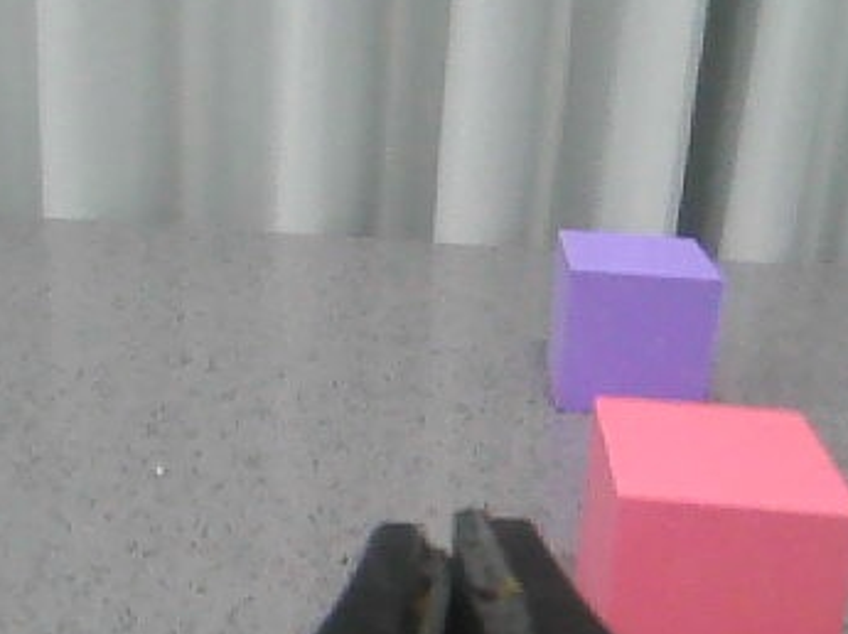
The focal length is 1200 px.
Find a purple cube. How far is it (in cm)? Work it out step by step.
Position in the image: (637, 296)
Edge pixels: (553, 319), (715, 329)
Span in pixels = sqrt((715 - 553)**2 + (329 - 319)**2) = 162 px
Physical span ~ 6.4 cm
Distance from the camera = focal length * physical span / span in pixels = 1200 * 6.4 / 162 = 47.4 cm
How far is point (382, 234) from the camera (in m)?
0.743
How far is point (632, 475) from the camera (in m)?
0.300
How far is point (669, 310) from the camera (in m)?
0.475
